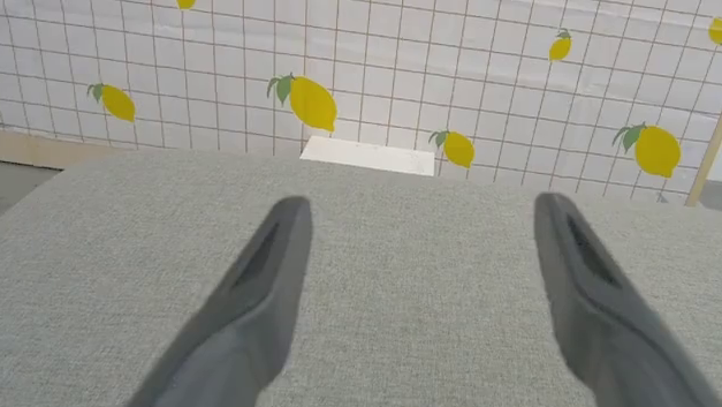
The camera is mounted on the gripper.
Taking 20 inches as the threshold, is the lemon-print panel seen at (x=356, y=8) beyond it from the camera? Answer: Yes.
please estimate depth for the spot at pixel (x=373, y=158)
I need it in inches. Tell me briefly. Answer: Depth: 37.8 inches.
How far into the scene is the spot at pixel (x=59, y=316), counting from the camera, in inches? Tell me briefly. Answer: The camera is 12.1 inches from the spot at pixel (x=59, y=316).
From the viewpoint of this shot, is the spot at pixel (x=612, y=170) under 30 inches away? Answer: No.
